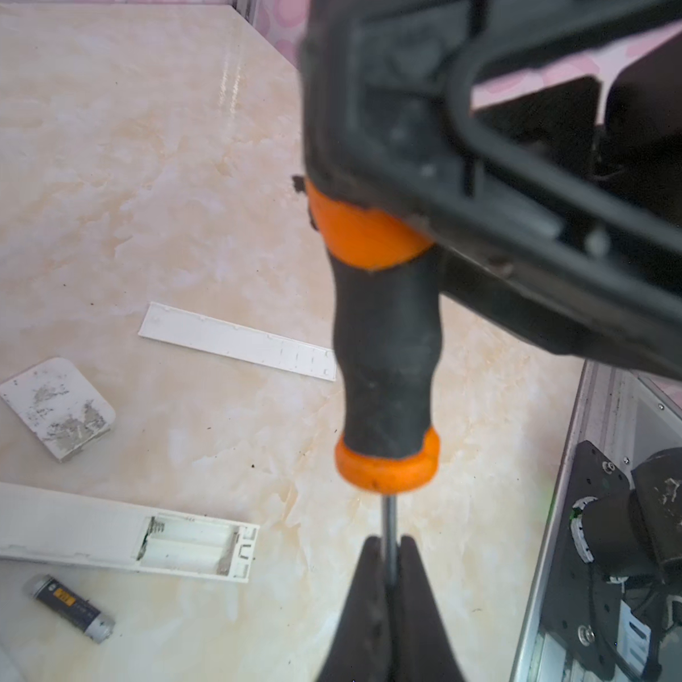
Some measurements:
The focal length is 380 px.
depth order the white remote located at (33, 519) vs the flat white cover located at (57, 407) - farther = The flat white cover.
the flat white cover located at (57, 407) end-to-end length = 6 cm.
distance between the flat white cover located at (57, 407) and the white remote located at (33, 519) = 6 cm.
